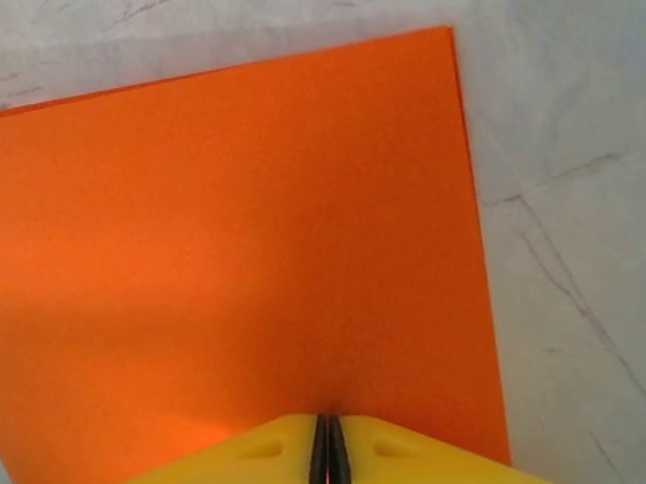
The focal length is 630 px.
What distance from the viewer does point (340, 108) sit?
0.236 ft

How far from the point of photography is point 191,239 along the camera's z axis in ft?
0.283

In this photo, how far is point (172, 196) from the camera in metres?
0.085

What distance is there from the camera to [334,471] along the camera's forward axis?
0.085m

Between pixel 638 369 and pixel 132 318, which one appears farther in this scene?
pixel 132 318

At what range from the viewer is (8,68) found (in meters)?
0.093

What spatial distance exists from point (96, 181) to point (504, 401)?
0.204ft

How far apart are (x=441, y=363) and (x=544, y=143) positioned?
0.031m

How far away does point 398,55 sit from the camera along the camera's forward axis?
2.66 inches

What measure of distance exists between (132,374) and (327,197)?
0.048m

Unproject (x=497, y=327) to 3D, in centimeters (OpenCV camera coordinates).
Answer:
(2.1, 1.0, 7.7)

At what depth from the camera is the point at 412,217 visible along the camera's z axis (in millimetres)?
74

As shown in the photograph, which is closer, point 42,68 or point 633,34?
point 633,34

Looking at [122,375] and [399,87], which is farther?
[122,375]

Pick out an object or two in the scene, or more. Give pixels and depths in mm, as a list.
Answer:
- sheet (199, 255): 87 mm

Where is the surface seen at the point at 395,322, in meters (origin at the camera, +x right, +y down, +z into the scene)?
(0.009, 0.010, 0.081)

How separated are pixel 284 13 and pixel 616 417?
61 mm

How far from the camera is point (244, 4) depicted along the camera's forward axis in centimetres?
7.4
